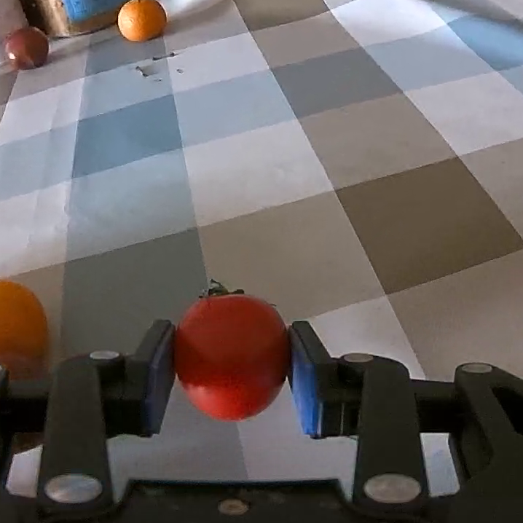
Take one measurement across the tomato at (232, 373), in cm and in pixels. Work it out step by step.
Actual span ≈ 3.3 cm
Opposite edges: (232, 293), (232, 420)
Span in the image = 420 - 293 = 127 px
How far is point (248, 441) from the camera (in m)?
0.16
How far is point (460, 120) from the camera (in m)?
0.27
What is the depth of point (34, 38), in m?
0.41
